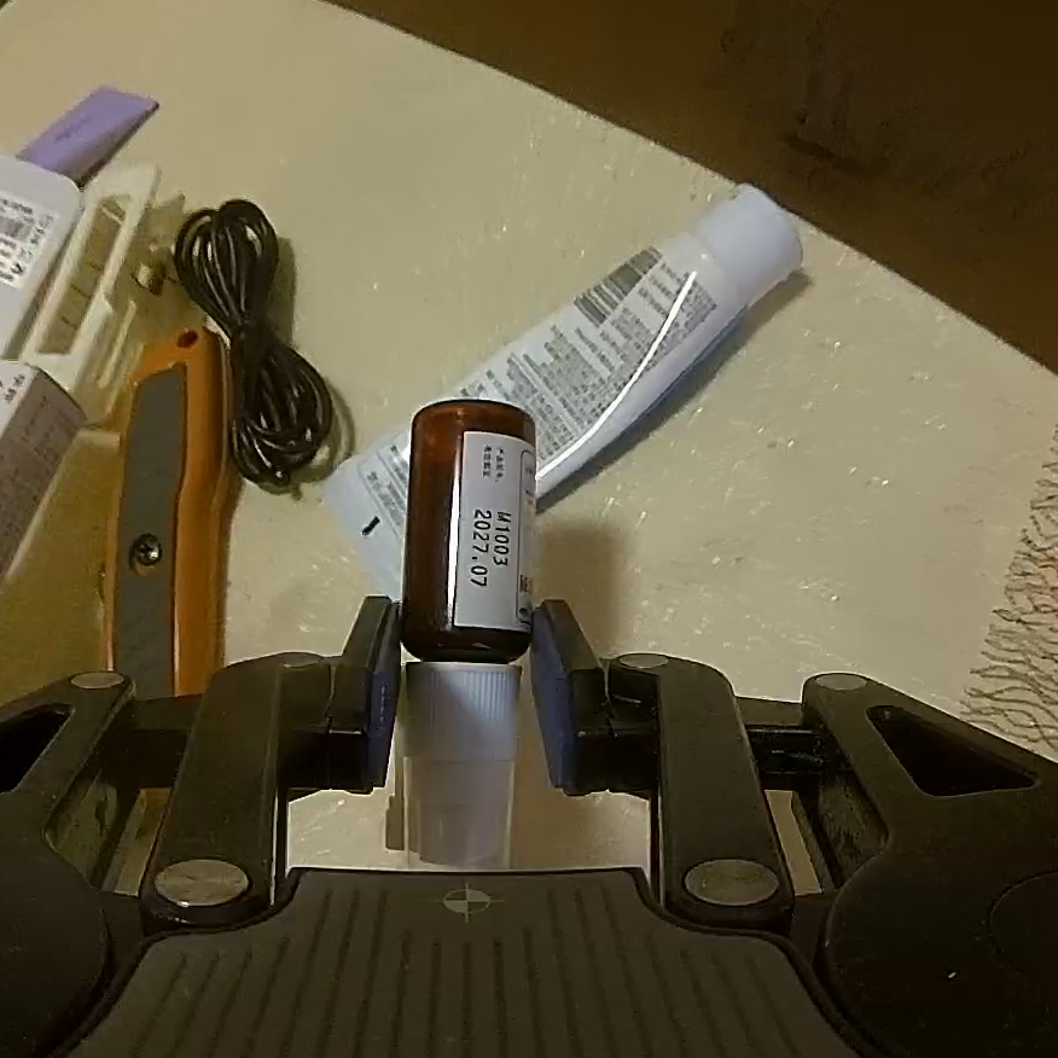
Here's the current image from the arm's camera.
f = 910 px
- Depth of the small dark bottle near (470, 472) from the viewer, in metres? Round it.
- 0.14 m.
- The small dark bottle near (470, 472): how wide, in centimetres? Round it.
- 2 cm.
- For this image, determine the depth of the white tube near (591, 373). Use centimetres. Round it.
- 22 cm.
